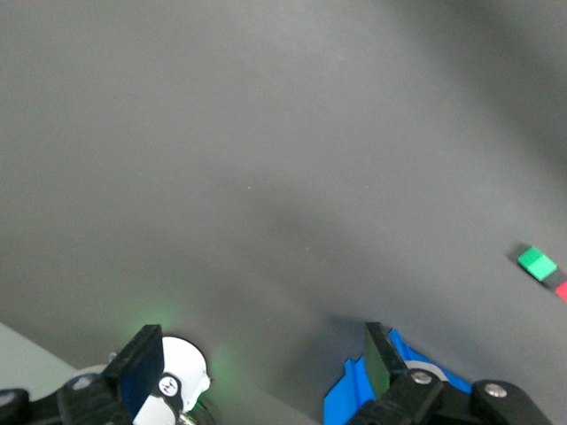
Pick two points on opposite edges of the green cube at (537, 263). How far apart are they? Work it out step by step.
True size ≈ 4.0 cm
Edges: (529, 272), (545, 255)
Size in pixels = √((545 - 529)² + (272 - 255)²) = 23 px
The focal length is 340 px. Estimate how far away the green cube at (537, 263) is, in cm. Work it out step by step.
Depth = focal length · true size / size in pixels = 340 · 4.0 / 23 = 59.1 cm
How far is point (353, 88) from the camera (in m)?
0.56
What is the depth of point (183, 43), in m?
0.56
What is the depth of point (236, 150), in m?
0.61
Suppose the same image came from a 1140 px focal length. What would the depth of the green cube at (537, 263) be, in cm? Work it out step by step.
Depth = focal length · true size / size in pixels = 1140 · 4.0 / 23 = 198.3 cm
